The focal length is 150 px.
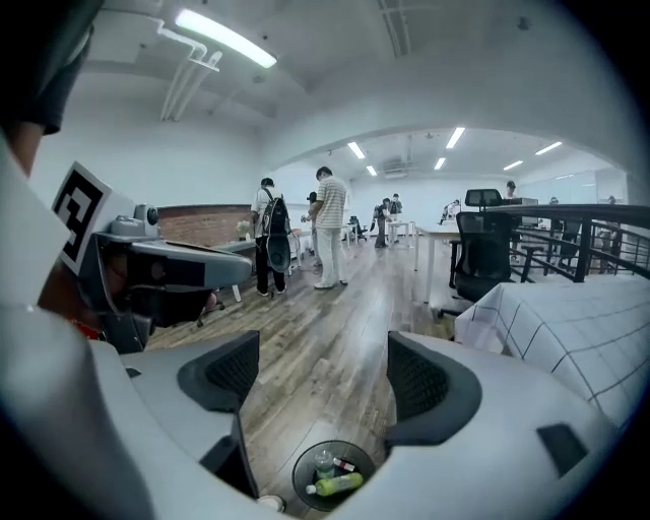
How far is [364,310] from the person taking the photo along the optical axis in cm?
151.0

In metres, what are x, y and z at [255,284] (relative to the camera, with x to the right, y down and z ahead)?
(-1.159, 0.482, 2.549)

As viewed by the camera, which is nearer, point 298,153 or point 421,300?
point 421,300

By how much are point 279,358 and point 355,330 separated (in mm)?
654

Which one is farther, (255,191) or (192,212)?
(255,191)

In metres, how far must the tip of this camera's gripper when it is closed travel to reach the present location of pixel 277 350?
1.223

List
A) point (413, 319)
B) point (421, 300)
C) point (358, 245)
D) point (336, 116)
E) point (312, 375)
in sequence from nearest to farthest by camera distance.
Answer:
point (312, 375) → point (413, 319) → point (421, 300) → point (336, 116) → point (358, 245)

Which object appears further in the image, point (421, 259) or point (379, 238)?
point (379, 238)

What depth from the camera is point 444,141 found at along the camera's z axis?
329.1 cm

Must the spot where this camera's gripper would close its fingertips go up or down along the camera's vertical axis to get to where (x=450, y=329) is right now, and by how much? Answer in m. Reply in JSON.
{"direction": "down", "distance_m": 0.544}

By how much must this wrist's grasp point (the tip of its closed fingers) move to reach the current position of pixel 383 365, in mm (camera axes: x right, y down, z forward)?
(408, 647, 732)

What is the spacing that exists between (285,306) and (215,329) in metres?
0.819

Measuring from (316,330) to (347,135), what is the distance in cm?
262.3

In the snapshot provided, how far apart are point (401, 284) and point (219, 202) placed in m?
3.160

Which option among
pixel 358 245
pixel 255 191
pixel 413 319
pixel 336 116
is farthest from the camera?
pixel 358 245

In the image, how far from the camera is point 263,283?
210.6 cm

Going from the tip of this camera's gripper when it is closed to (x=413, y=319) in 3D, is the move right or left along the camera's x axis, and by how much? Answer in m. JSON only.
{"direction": "right", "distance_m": 0.852}

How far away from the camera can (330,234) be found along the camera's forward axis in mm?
2020

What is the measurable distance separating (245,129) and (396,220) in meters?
4.465

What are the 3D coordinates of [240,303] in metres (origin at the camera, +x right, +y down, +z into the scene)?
(-1.106, 0.623, 1.904)

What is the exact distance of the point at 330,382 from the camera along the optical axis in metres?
0.773

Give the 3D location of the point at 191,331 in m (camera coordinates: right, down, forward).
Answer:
(-1.381, 0.788, 1.246)

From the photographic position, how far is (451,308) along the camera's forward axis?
124.3 cm

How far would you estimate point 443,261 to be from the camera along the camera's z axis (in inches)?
104.22

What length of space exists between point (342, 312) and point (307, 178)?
398.8 centimetres

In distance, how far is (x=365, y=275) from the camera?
98.00 inches

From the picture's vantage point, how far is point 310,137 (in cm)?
223.6
